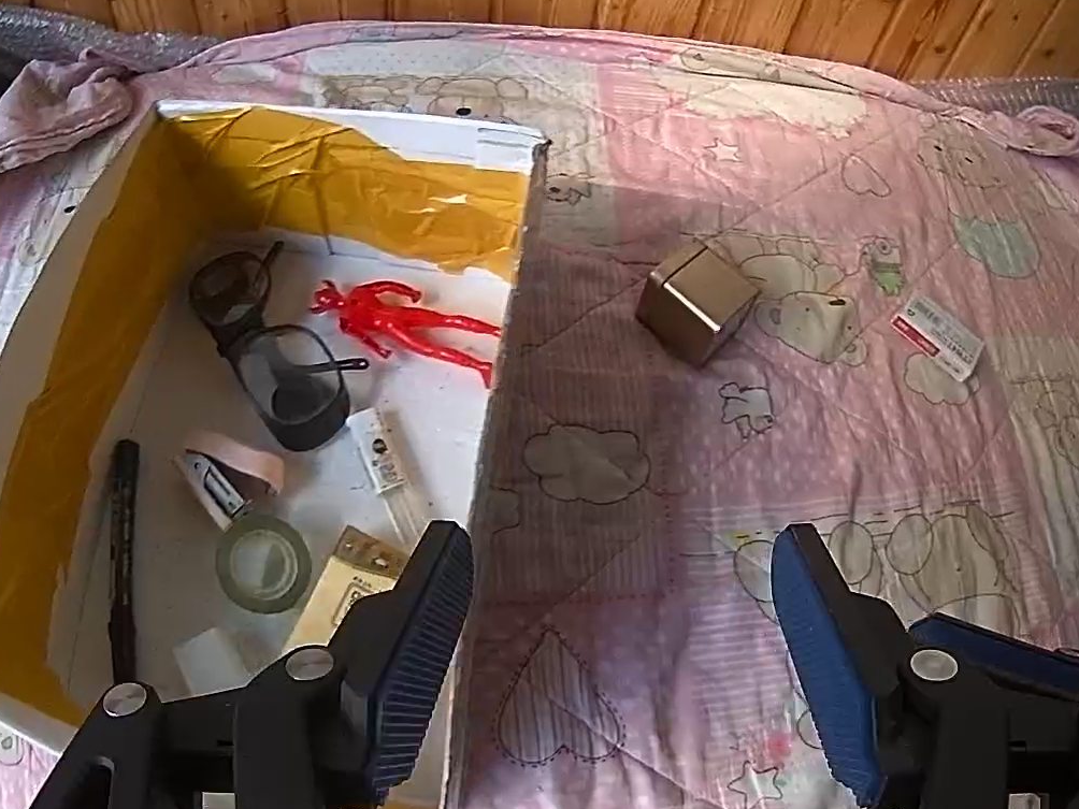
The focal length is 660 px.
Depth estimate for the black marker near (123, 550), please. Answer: It's 26.2 cm away.
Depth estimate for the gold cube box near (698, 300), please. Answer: It's 36.7 cm away.
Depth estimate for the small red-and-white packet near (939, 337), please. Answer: It's 42.8 cm away.
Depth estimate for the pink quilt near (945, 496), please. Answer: It's 38.1 cm away.
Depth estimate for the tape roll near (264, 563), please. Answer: It's 27.5 cm away.
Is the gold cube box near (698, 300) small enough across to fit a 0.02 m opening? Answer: nope
